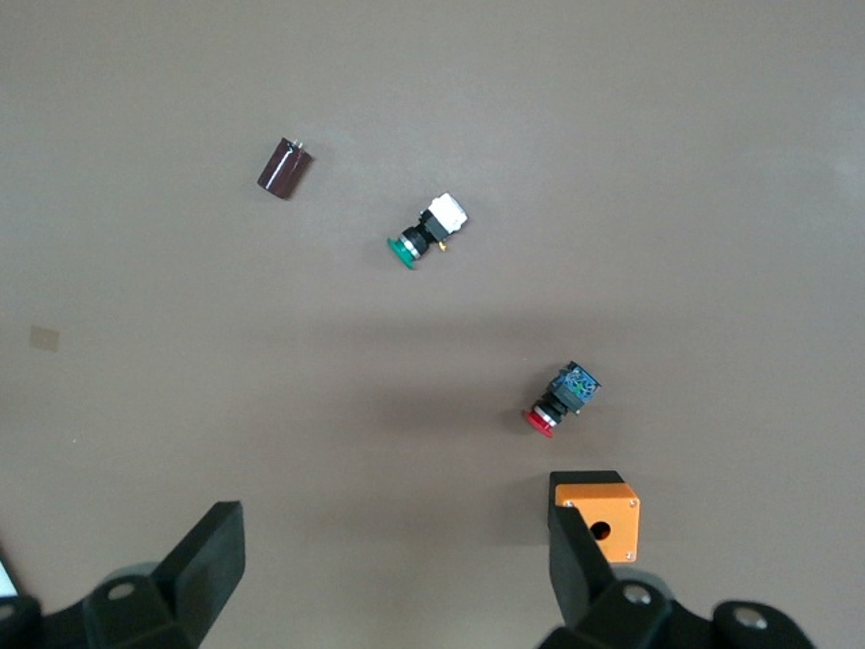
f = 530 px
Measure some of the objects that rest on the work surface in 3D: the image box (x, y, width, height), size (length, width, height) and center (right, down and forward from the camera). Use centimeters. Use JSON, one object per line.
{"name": "dark brown cylindrical capacitor", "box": [258, 138, 56, 61], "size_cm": [5.3, 3.1, 2.5], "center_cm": [-14.2, -15.2, 51.2]}

